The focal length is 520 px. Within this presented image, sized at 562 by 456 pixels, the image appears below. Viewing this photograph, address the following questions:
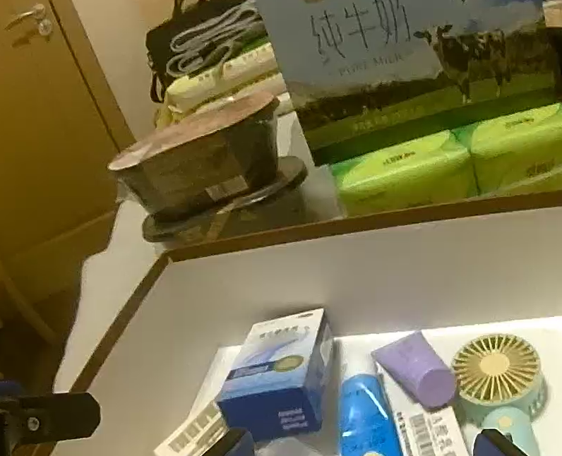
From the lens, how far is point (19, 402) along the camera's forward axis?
178 millimetres

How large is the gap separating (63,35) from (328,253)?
1581mm

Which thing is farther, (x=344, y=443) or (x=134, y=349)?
(x=134, y=349)

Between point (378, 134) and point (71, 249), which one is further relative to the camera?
point (71, 249)

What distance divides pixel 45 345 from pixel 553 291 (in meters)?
1.708

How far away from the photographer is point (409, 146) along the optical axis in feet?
1.713

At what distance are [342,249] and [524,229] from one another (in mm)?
136

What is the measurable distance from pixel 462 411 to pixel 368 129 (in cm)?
31.0

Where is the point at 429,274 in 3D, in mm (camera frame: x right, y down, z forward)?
(112, 35, 389)

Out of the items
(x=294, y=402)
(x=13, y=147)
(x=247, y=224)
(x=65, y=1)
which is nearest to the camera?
(x=294, y=402)

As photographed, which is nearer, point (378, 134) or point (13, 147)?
point (378, 134)

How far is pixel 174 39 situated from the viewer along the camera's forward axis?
1154 mm

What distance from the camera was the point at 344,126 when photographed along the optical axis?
53.0 centimetres

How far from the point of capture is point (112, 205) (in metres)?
1.895

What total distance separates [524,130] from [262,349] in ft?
1.067

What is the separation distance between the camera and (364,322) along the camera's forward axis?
435mm

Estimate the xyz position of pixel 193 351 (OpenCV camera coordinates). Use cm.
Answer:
(-8.0, 10.9, 46.5)

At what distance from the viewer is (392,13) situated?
0.472 m

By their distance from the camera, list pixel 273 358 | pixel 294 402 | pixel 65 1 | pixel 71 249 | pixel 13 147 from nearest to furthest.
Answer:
pixel 294 402, pixel 273 358, pixel 65 1, pixel 13 147, pixel 71 249

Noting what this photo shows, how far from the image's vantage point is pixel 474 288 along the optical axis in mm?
383

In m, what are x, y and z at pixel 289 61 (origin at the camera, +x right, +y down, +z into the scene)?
(0.005, -0.163, 0.500)

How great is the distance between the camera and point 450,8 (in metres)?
0.466

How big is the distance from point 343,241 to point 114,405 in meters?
0.211
